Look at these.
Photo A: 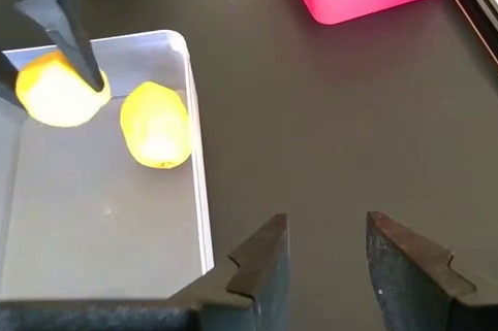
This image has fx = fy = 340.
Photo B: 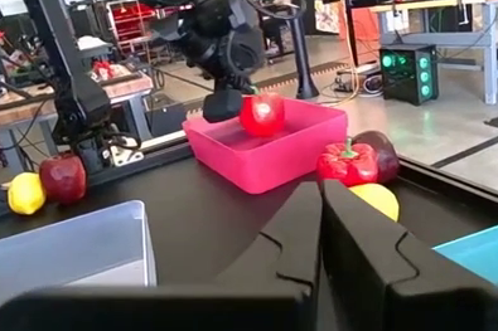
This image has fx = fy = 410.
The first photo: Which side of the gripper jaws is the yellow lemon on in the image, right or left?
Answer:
left
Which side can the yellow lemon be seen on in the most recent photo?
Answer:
right
